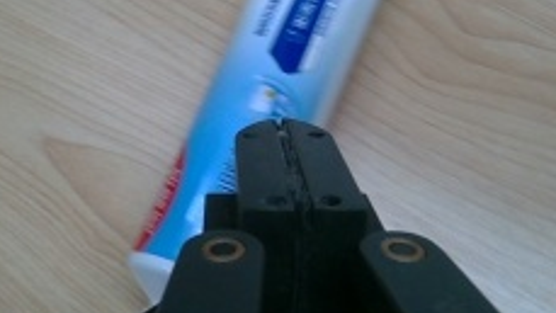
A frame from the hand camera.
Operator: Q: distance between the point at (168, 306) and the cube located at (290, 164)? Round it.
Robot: Not in this picture
